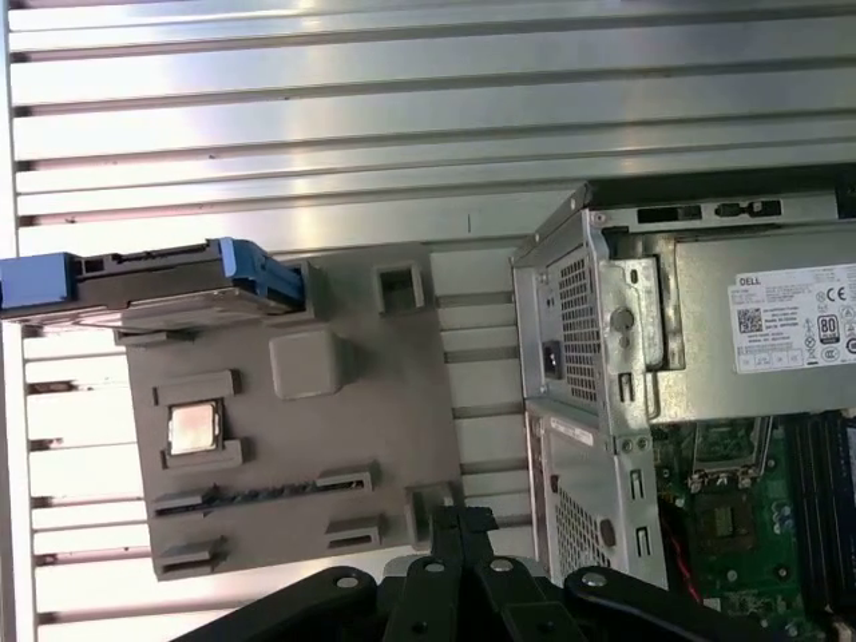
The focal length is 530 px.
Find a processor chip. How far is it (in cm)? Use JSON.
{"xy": [195, 428], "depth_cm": 35.5}
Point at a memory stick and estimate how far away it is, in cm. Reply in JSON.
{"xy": [256, 496], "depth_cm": 35.4}
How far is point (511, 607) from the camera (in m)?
0.093
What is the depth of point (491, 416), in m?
0.377
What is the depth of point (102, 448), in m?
0.370
